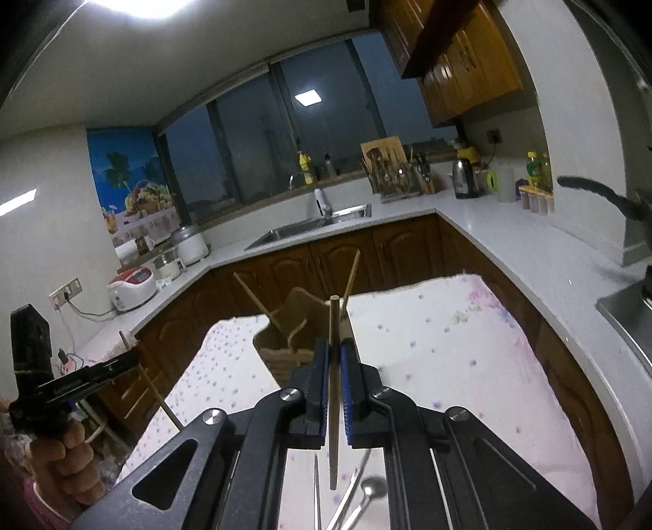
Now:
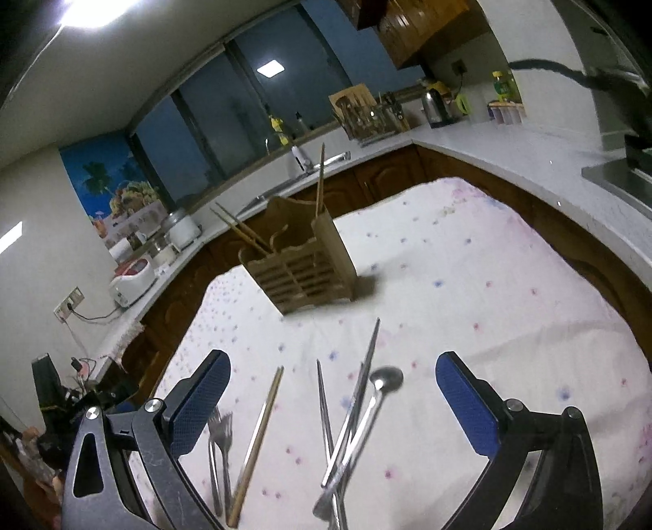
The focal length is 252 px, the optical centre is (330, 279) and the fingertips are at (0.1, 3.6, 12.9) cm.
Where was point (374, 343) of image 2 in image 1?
[369, 452]
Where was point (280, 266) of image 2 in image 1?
[293, 361]
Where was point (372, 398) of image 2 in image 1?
[359, 504]
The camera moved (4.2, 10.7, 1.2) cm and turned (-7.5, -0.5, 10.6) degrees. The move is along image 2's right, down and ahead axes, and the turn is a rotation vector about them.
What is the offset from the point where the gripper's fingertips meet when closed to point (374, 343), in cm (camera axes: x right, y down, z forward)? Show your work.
Same point in image 1: (369, 452)
Lens distortion: too large to triangulate
Depth by eye ≈ 30.4 cm
Right of the camera ≈ 5.4 cm
Down from the camera ≈ 8.0 cm
Offset = (right, down, depth) − fingertips = (5.4, 8.0, 30.4) − (0.1, 3.6, 12.9) = (5.3, 4.4, 17.5) cm
If I closed now, would that point be between the fingertips? no
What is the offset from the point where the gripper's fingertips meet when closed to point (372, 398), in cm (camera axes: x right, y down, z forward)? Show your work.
Same point in image 1: (359, 504)
Lens distortion: too large to triangulate
Depth by eye ≈ 24.2 cm
Right of the camera ≈ 4.4 cm
Down from the camera ≈ 12.6 cm
Offset = (right, down, depth) − fingertips = (4.4, 12.6, 24.2) − (0.1, 3.6, 12.9) = (4.3, 9.0, 11.3) cm
If I closed now, would that point be between the fingertips? no
